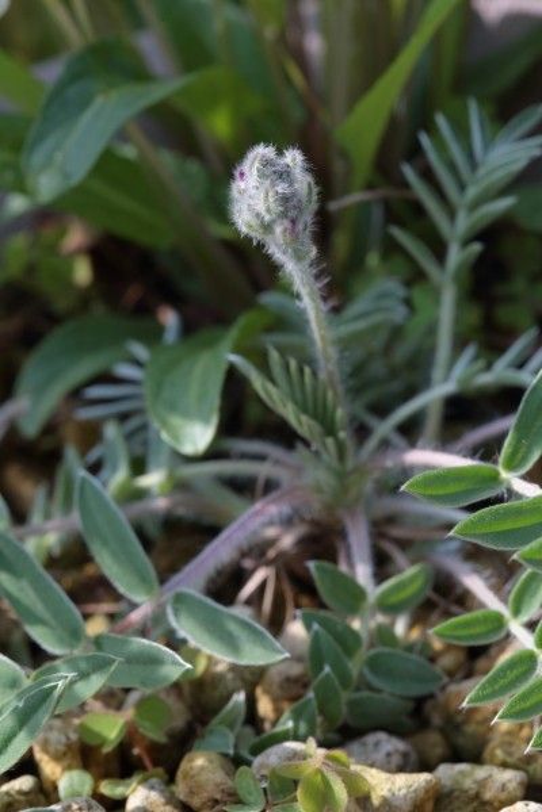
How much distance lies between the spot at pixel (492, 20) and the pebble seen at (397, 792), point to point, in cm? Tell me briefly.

Approximately 16.3 centimetres.

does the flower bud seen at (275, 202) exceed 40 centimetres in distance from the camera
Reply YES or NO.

NO.

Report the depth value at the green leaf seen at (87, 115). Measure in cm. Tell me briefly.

Roughly 29.3 centimetres.

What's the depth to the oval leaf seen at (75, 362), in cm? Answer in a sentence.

The camera is 31.7 centimetres from the oval leaf seen at (75, 362).

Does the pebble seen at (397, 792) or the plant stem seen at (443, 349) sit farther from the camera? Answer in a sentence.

The plant stem is further away.

